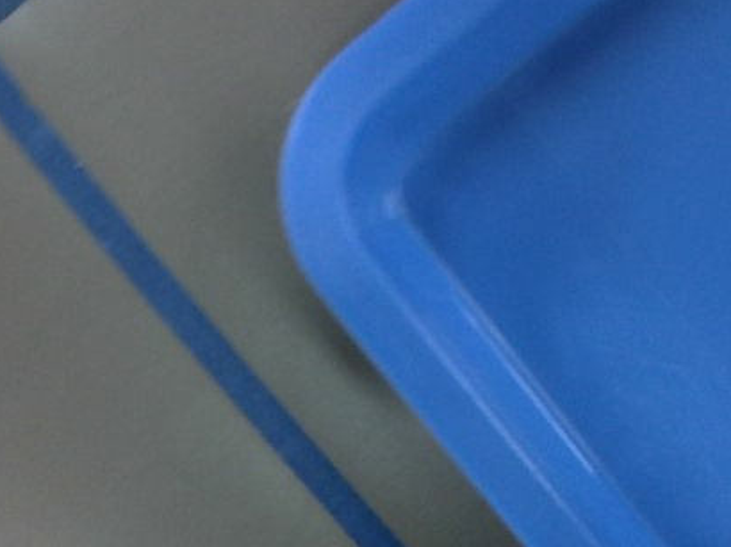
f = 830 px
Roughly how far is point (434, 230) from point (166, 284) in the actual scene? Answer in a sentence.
The Euclidean distance from point (434, 230) to point (166, 284) measures 7.4 cm.
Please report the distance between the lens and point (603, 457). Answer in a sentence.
The picture puts point (603, 457) at a depth of 21.9 cm.
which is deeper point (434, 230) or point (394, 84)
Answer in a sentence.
For point (434, 230) versus point (394, 84), the deeper object is point (434, 230).
